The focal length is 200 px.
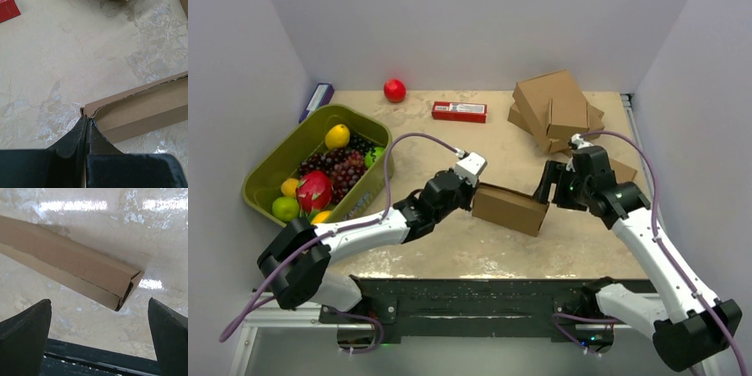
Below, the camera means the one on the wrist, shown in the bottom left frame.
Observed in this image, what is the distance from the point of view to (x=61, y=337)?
0.388 meters

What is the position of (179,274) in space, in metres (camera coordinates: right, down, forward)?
(0.122, -0.011, 0.284)

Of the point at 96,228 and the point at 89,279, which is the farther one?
the point at 96,228

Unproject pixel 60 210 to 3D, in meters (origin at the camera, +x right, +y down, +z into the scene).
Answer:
(-0.054, -0.117, 0.326)

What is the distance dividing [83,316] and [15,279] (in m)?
0.153

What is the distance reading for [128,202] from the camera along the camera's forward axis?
0.285 meters

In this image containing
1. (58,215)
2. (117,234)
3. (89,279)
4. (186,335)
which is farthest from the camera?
(58,215)

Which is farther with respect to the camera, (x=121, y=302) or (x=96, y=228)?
(x=96, y=228)

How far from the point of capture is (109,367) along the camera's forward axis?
364 mm

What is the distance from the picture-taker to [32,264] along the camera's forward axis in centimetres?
20.3

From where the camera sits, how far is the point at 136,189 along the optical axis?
0.277 m

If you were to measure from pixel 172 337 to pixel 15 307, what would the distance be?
372 mm

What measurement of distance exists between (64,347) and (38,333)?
290mm

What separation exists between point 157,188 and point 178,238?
2.92 inches

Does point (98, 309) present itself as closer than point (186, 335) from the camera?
No

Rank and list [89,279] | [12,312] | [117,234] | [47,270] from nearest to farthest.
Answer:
[89,279] → [47,270] → [117,234] → [12,312]

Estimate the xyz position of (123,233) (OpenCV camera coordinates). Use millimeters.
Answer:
(44, -73, 298)

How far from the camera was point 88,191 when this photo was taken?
30.2cm

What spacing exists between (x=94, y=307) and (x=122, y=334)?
6.5 centimetres

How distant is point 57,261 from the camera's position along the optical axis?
0.613 feet

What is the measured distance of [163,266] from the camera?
289 millimetres

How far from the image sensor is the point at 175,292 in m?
0.291
